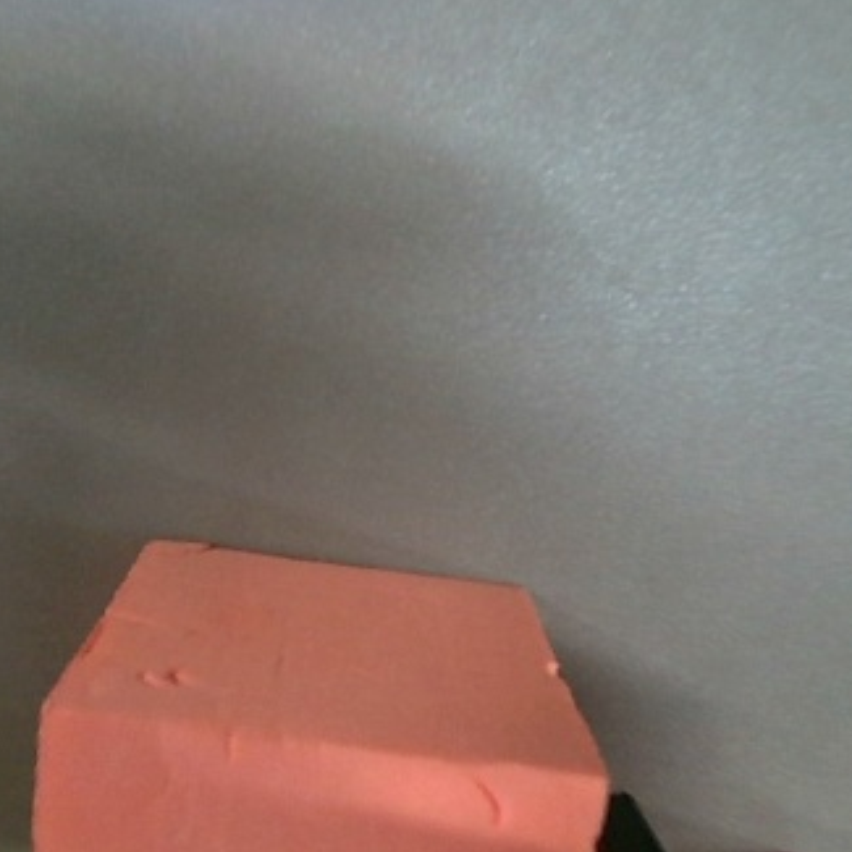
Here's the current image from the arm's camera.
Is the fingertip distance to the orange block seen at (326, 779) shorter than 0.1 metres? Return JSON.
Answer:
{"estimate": true}
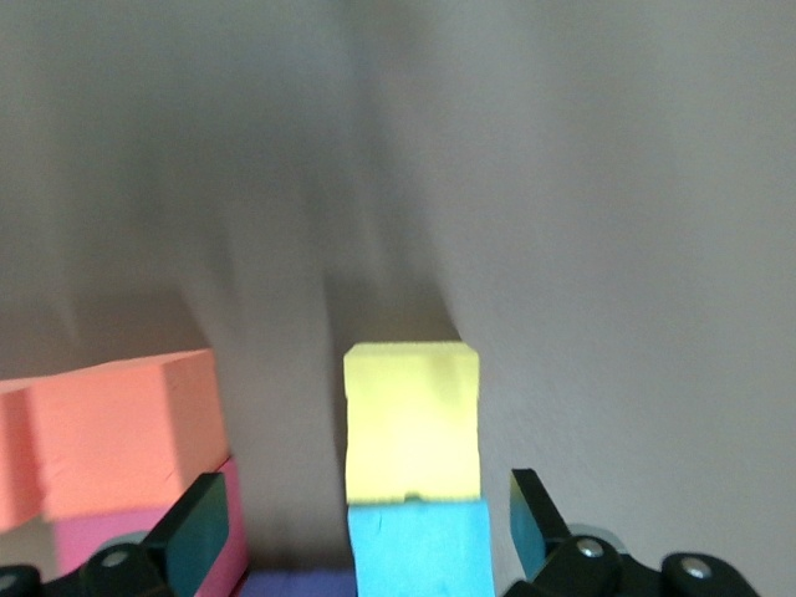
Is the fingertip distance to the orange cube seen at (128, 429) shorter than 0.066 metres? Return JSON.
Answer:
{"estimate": false}
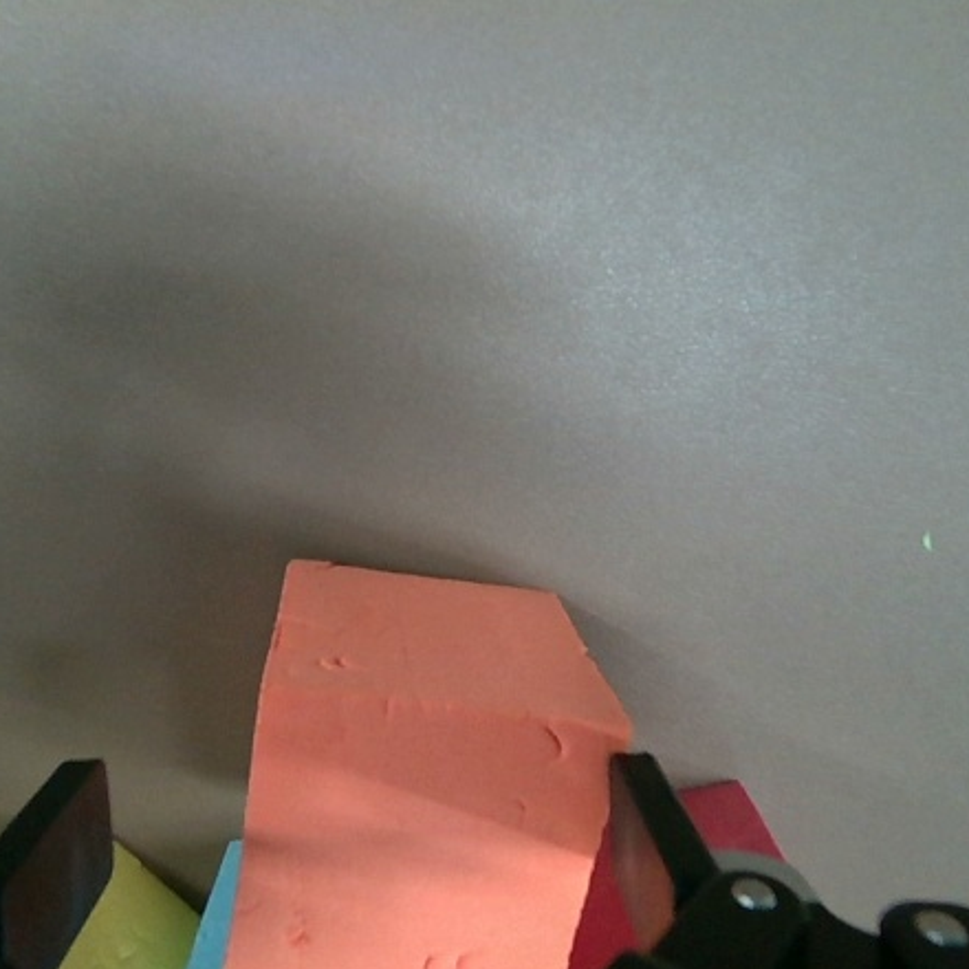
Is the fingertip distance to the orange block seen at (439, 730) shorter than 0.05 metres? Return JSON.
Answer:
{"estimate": true}
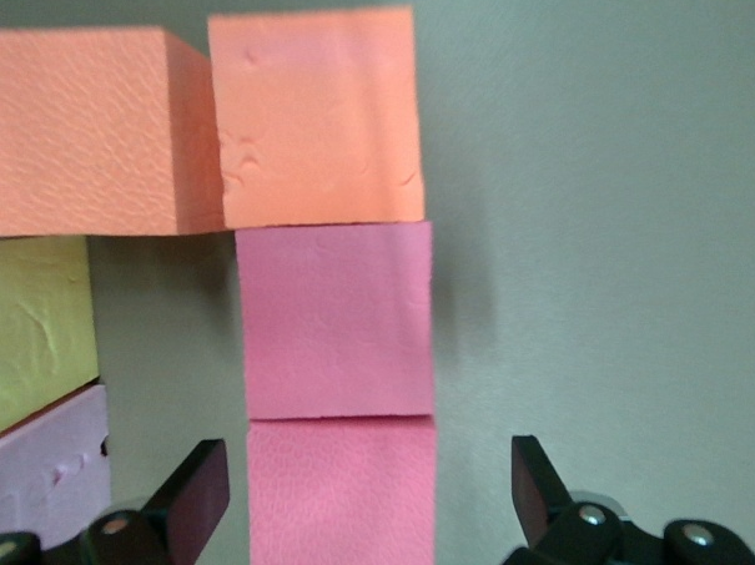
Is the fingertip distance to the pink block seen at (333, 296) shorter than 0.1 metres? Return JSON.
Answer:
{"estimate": true}
